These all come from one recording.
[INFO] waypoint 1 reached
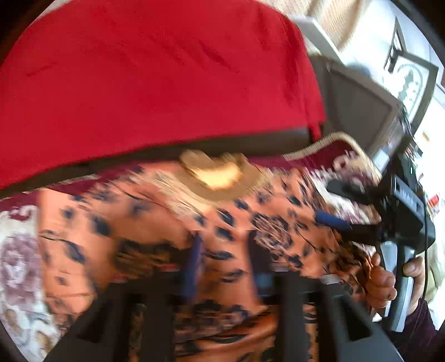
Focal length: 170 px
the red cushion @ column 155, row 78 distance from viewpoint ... 28.2 centimeters
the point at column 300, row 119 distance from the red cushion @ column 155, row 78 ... 42.9 centimeters
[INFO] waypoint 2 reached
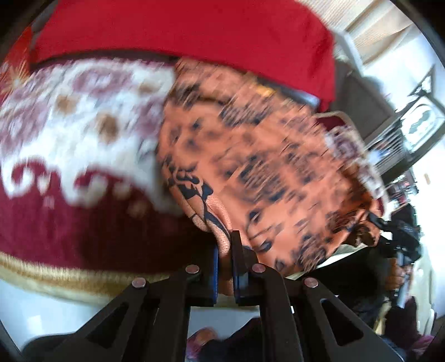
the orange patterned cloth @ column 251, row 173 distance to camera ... 20.7 centimeters
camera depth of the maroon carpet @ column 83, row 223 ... 11.9 centimeters
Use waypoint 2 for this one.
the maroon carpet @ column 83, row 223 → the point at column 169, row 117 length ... 16.9 centimeters
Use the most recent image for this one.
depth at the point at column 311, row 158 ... 26.9 centimeters
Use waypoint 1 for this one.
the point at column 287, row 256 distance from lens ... 17.7 centimeters
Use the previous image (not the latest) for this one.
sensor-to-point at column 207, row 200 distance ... 22.9 centimeters
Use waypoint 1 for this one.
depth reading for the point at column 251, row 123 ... 40.4 centimeters
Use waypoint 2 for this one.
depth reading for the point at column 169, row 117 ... 21.0 centimeters
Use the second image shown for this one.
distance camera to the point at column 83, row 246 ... 11.0 centimeters
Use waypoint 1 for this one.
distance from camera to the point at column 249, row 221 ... 20.8 centimeters
